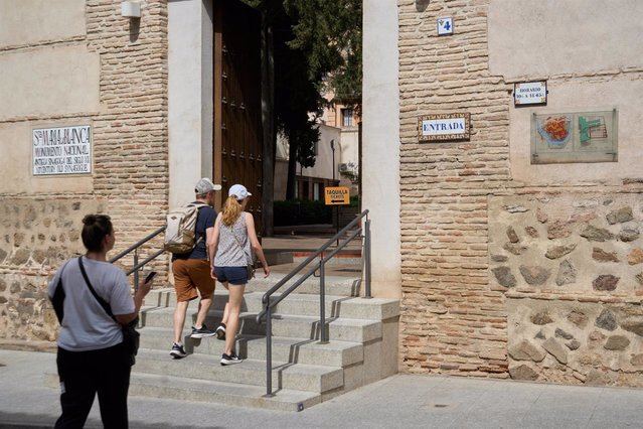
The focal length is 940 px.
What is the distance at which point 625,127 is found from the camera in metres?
9.45

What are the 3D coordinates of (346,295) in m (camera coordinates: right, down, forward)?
(0.29, 0.92, 10.68)

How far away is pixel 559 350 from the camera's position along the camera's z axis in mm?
9656

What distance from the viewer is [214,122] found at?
39.6 ft

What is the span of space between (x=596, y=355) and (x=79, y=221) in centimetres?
683

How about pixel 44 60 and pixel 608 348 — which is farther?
pixel 44 60

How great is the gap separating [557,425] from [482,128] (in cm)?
358

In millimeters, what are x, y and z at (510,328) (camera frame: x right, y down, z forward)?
(1995, 1205, 9938)

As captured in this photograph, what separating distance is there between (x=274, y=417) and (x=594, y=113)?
4.46m

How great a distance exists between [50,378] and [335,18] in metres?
15.8

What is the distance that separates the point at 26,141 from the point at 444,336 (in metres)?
6.53

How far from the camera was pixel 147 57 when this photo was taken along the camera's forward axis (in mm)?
12039

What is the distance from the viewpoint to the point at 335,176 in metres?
65.0

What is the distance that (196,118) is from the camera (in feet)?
38.7

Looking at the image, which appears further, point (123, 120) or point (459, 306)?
point (123, 120)

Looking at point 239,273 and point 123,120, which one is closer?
point 239,273

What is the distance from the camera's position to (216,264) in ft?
30.8

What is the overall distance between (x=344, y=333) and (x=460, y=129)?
2564 millimetres

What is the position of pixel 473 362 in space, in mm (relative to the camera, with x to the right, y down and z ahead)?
(1638, 1589, 10156)

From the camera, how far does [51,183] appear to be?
1283 centimetres

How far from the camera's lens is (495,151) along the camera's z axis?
10086mm
